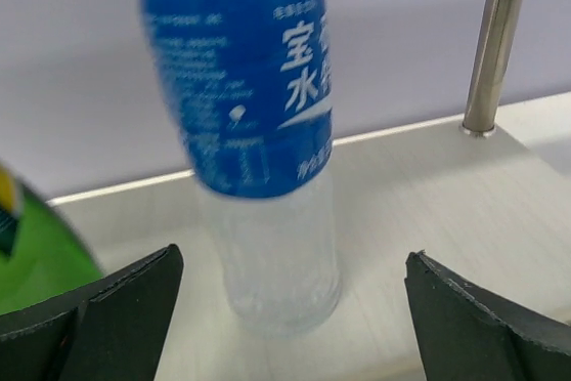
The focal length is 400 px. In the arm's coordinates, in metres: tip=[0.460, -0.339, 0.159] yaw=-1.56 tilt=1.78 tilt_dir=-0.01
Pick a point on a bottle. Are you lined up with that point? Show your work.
Bottle: at (235, 32)
Spot straight below the gripper: (305, 368)
Offset right in the picture ≈ -0.010 m
Offset up in the picture ≈ 0.013 m
Picture right, in the arm's axes = (cos(yaw), sin(yaw)) = (cos(-1.56), sin(-1.56)) = (0.011, -1.000)
Picture up, in the arm's axes = (-sin(yaw), cos(yaw)) = (1.000, 0.011)
Move = offset right · picture right + offset up · picture up = -0.010 · (0.011, -1.000) + 0.013 · (1.000, 0.011) = (0.013, 0.010) m
New position = tip + move = (0.460, -0.339) + (0.013, 0.010) = (0.473, -0.329) m
Distance to move = √(0.013² + 0.010²) = 0.016 m
Lined up (within 0.02 m)? 0.016 < 0.02, so yes
